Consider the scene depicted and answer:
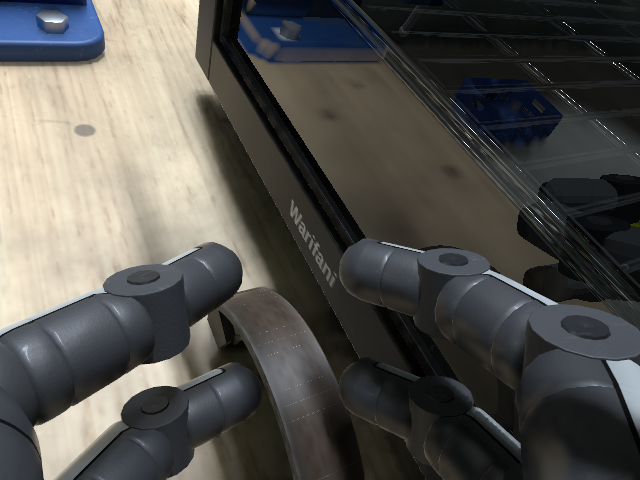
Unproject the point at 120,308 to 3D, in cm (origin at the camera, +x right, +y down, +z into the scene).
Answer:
(-3.8, 1.3, 9.1)

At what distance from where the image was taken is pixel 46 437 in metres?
0.166

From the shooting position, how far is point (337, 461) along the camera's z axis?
0.142 m

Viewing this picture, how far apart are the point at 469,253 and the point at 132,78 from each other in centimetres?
28.0

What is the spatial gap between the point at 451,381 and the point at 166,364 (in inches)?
4.73

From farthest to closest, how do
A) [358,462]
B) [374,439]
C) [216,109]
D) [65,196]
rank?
[216,109]
[65,196]
[374,439]
[358,462]

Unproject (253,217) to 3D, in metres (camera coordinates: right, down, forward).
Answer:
(-0.036, -0.012, 0.261)

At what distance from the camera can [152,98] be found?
30.6 cm

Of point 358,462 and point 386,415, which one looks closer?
point 386,415

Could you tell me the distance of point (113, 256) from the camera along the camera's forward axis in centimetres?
22.1

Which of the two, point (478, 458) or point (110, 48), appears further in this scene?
point (110, 48)

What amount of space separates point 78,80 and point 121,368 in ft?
0.880

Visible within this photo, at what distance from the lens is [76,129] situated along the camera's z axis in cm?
26.9

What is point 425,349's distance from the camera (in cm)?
16.5

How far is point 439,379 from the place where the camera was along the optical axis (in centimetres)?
12.7

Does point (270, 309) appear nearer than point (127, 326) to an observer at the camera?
No

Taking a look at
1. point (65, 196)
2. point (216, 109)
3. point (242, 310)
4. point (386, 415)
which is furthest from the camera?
point (216, 109)

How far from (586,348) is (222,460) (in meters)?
0.144

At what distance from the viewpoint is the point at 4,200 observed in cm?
22.6

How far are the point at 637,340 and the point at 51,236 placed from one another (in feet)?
0.744

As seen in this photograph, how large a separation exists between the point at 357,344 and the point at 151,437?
100 mm

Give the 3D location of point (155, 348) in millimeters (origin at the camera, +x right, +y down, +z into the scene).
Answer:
(-34, 22, 98)

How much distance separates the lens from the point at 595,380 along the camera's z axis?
0.212 ft
